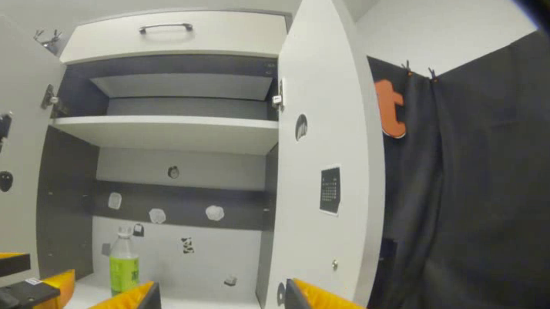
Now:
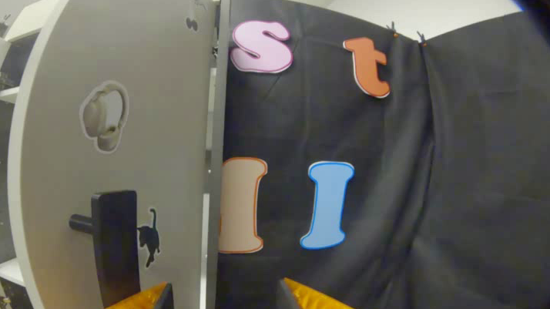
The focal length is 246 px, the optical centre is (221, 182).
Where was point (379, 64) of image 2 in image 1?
[397, 105]
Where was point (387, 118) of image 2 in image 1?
[403, 156]
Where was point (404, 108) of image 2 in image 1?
[418, 145]
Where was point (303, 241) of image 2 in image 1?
hidden
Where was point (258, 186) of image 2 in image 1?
hidden
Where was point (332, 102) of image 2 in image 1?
hidden
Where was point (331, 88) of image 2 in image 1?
hidden
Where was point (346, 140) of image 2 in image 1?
hidden
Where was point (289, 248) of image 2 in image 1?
hidden
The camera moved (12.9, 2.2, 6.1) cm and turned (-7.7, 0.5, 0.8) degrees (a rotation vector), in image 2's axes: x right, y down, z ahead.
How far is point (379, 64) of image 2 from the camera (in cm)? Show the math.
Match in image 1: (397, 105)
Lens distortion: too large to triangulate
Depth by eye: about 65.7 cm
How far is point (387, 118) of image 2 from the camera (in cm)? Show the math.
Match in image 1: (403, 156)
Lens distortion: too large to triangulate
Depth by eye: about 67.6 cm
